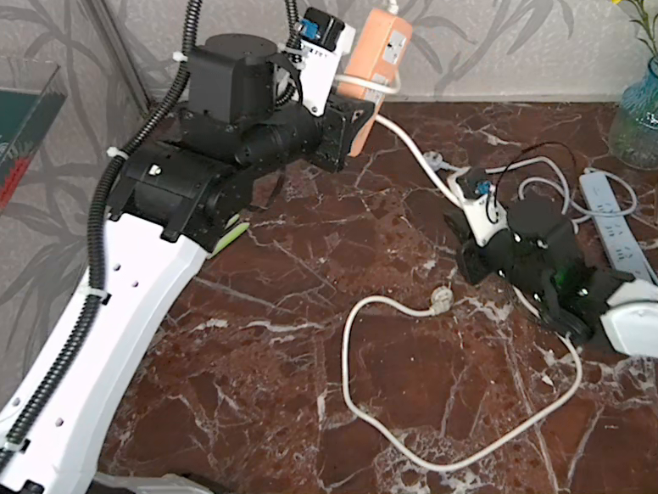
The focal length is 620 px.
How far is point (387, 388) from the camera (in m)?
0.879
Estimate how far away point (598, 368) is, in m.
0.894
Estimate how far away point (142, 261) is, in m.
0.435
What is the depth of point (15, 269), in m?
0.890
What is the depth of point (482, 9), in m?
1.122
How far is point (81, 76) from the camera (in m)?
1.068
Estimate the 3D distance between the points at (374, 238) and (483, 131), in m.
0.311
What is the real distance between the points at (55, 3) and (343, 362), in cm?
71.9
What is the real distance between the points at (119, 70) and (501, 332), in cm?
82.9
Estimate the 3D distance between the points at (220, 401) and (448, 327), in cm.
33.9
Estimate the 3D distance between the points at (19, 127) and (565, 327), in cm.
64.0
